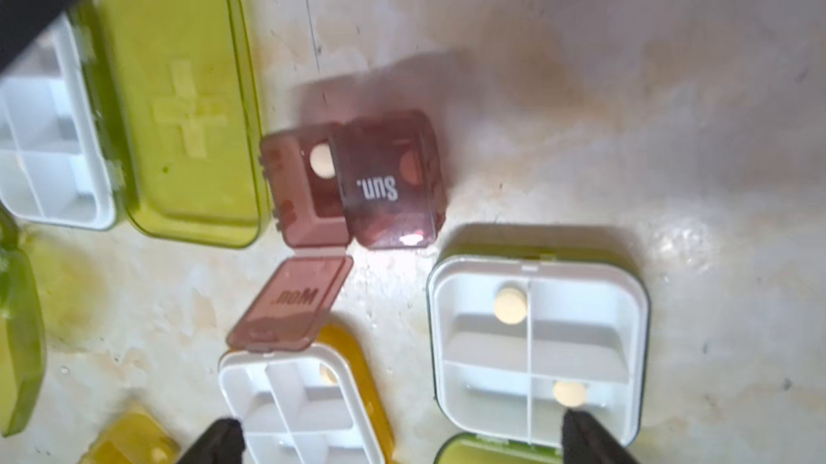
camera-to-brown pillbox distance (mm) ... 141
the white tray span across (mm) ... 68
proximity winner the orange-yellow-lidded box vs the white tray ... white tray
